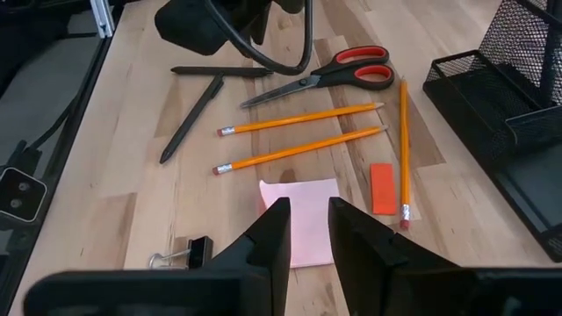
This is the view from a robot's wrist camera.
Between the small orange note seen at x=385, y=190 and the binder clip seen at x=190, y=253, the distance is 18.0 cm.
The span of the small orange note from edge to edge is 2.2 cm.
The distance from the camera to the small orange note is 25.9 cm.
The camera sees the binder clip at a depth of 24.1 cm.
